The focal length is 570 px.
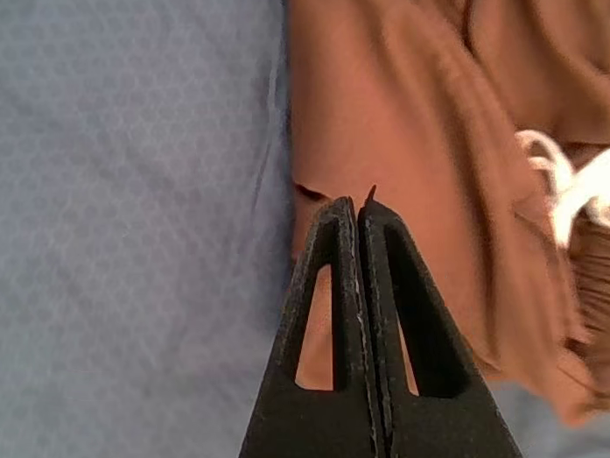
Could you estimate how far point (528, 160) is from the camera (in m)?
0.231

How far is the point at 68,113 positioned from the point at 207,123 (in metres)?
0.059

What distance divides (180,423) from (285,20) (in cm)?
19.5

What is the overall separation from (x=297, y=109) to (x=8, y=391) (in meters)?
0.168

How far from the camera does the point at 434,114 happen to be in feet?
0.759

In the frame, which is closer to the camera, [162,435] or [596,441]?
[162,435]

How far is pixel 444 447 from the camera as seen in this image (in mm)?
74

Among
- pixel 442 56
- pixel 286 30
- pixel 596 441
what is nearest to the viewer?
pixel 442 56

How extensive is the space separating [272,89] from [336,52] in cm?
4.8

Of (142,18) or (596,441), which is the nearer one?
(142,18)

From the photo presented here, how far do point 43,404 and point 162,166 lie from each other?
0.372 feet

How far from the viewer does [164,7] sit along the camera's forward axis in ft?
0.812

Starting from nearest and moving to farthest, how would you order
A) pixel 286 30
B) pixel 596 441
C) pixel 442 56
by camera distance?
pixel 442 56
pixel 286 30
pixel 596 441

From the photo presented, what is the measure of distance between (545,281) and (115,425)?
0.645 ft

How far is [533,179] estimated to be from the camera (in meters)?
0.232

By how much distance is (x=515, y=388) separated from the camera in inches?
13.25

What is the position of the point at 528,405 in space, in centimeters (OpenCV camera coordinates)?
(13.5, 10.6, 34.1)

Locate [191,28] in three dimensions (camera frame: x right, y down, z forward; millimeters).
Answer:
(-51, -89, 252)

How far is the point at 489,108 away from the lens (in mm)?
228

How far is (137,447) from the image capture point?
25.7cm

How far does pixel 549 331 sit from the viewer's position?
23.5 cm

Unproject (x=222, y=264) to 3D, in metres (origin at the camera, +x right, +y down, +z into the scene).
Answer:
(-0.039, 0.016, 0.266)

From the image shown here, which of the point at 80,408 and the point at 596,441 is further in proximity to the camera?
the point at 596,441
